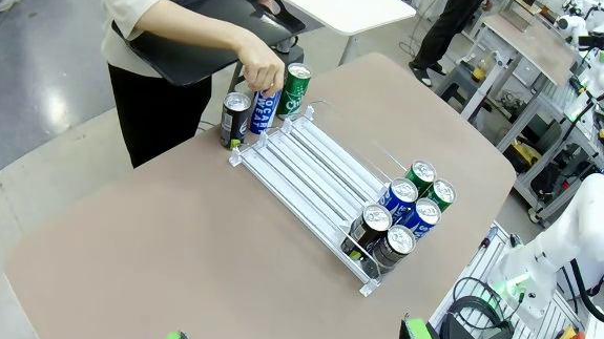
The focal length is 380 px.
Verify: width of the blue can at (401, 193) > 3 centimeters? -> Yes
